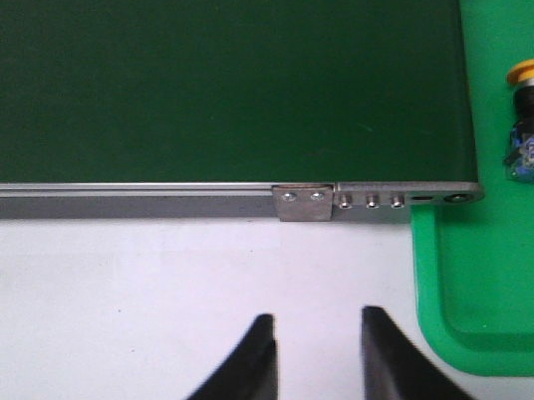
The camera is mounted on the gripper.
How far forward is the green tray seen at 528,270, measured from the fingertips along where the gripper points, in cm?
18.5 cm
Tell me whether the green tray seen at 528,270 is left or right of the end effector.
right
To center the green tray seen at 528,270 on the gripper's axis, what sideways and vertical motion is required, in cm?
right 13.1 cm and down 7.3 cm
